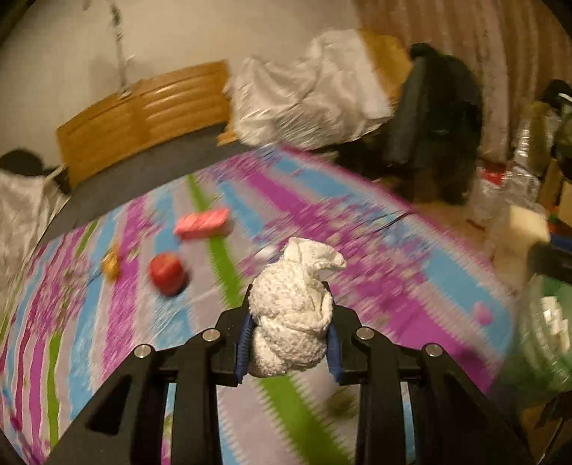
Question: Work out how far the spot at column 388, row 158 is from the camera's viewpoint. (in millimeters)
Answer: Depth: 1159 mm.

Question: I'm trying to tell which is farther from the camera, the spot at column 187, row 60 or the spot at column 141, row 195.
Answer: The spot at column 187, row 60 is the more distant one.

Question: Which is farther out, the spot at column 292, row 65 or the spot at column 302, row 342?
Answer: The spot at column 292, row 65 sits farther back.

Question: Looking at this photo, what's the depth of the spot at column 167, row 185, in millimeters?
Answer: 804 mm, roughly.

Question: What's the depth of the spot at column 286, row 94 in this frame, in millimeters?
Answer: 1179 mm or so.

Question: Next, the distance between the spot at column 302, row 342 and the spot at column 388, row 158. (in millimeters)
Answer: That's roughly 1303 mm.

